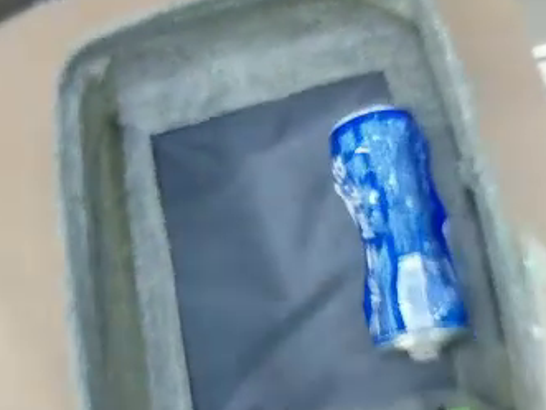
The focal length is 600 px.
> If I'm looking through this camera, how far away is point <401, 298> in inches? Tell me briefly.
The distance between the lens and point <401, 298> is 11.3 inches.
> quick q: point <40, 374> farther from cam than point <457, 153>?
yes
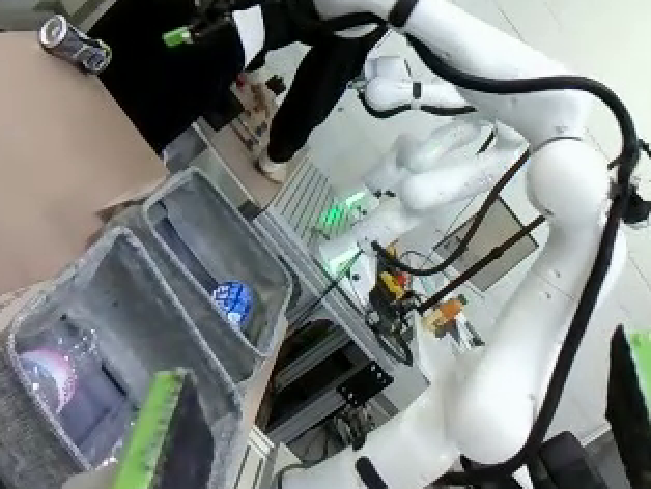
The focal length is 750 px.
> If I'm looking through this camera, how far away is point <341, 342> in inches? Tell me briefly.
The distance between the lens and point <341, 342> is 99.5 inches.
> quick q: point <75, 407> farther from cam than point <397, 461>?
no
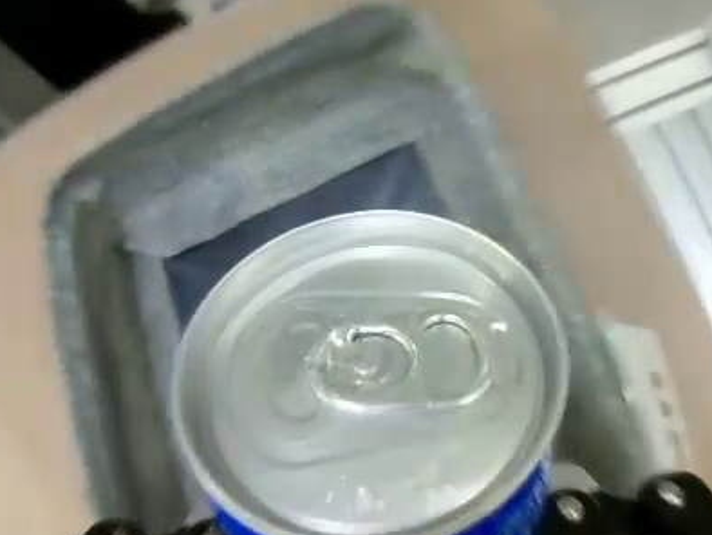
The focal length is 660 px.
> If I'm looking through this camera, how far away is point <346, 478> in inches? Tell me briefly.
The distance between the lens and point <346, 478> is 3.6 inches.
> quick q: point <0, 71> farther from cam than point <91, 427>?
yes
